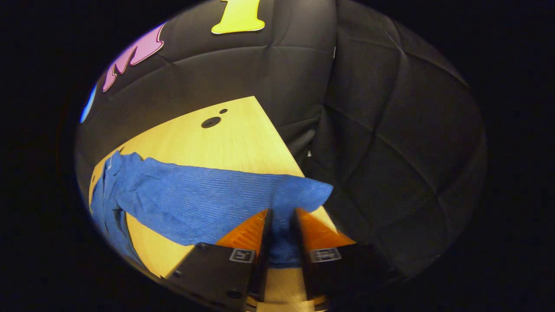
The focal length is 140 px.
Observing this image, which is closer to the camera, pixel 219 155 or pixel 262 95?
pixel 219 155

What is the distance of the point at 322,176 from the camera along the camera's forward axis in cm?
72.2

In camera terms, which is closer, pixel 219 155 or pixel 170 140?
pixel 219 155

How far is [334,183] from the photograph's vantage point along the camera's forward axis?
0.649m

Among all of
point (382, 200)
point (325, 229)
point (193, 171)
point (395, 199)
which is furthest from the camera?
point (382, 200)

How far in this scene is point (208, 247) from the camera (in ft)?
0.202

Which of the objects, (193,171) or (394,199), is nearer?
(193,171)

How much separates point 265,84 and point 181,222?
0.485 m

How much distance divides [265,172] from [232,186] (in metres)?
0.051

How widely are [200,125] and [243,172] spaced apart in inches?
9.37

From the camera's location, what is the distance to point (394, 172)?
34.0 cm

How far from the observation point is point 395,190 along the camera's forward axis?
344mm

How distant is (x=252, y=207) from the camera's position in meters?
0.140

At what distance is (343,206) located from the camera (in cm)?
62.9

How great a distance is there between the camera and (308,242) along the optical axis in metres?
0.079

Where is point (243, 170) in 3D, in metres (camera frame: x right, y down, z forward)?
(-0.051, 0.018, 0.194)

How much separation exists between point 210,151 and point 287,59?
0.414 m

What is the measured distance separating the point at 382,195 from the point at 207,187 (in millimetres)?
547

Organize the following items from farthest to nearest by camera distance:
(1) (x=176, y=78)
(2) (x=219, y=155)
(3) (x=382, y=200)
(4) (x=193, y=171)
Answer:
(3) (x=382, y=200) → (1) (x=176, y=78) → (2) (x=219, y=155) → (4) (x=193, y=171)

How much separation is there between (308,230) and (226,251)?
0.210 feet

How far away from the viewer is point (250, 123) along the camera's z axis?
0.296 m

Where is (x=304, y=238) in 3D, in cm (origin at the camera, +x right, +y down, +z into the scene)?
(1.8, 6.4, 8.5)

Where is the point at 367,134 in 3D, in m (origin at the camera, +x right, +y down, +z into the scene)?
(0.302, -0.098, 0.405)
